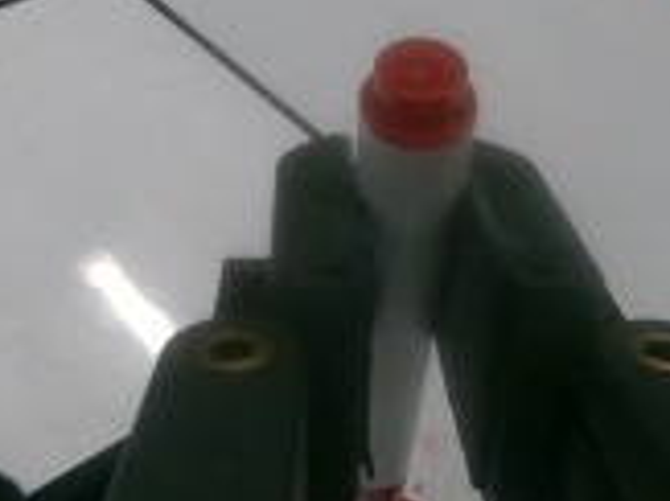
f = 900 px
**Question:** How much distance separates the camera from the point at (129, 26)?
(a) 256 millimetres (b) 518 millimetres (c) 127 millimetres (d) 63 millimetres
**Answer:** a

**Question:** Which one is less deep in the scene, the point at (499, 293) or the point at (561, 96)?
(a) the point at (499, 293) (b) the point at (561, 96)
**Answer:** a

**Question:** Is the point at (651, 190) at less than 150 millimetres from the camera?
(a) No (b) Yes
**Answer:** a

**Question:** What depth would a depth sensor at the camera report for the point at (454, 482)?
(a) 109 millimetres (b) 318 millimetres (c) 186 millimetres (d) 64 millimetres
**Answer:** c

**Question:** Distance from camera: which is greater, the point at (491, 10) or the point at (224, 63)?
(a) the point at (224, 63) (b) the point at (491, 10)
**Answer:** b

